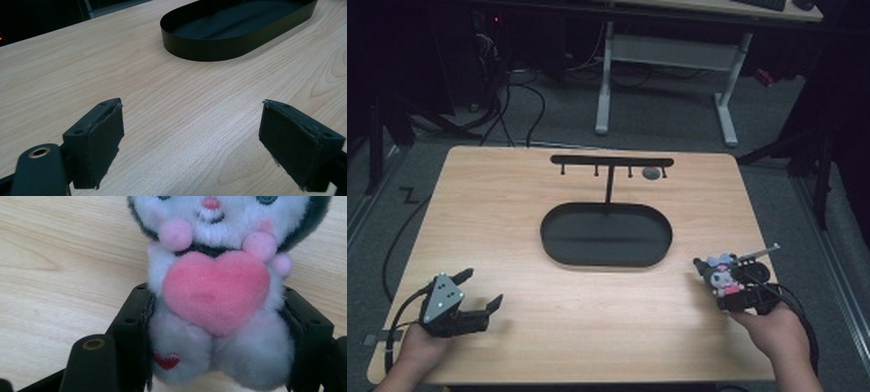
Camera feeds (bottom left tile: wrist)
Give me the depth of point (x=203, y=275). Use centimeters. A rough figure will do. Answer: 6
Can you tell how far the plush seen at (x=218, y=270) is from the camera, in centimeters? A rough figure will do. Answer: 6
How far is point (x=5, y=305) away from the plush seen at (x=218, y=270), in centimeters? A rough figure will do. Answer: 15
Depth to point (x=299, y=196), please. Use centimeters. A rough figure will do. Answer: 6
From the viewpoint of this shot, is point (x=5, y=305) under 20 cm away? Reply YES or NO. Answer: YES
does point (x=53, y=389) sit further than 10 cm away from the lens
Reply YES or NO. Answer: NO
